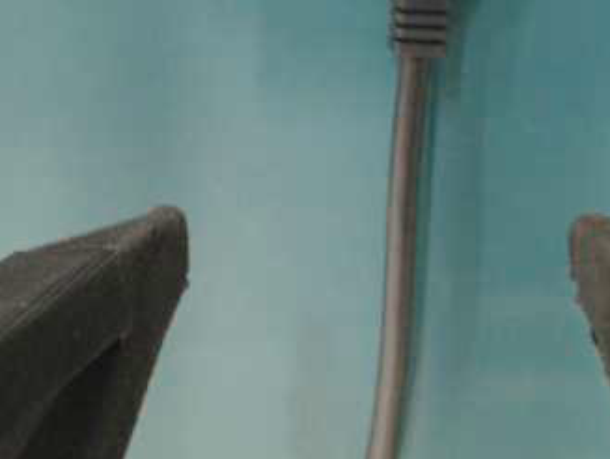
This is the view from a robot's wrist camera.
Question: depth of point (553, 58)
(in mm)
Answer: 209 mm.

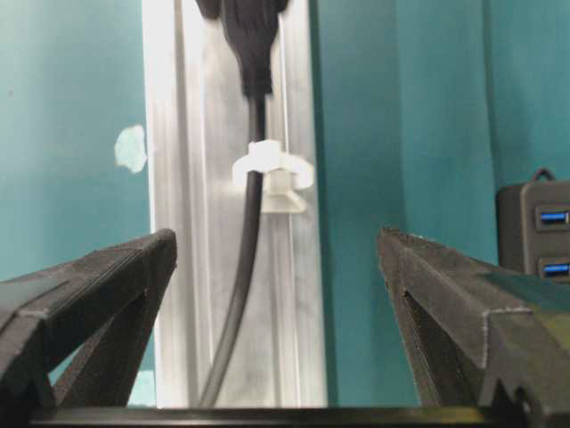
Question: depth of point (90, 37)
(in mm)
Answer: 229 mm.

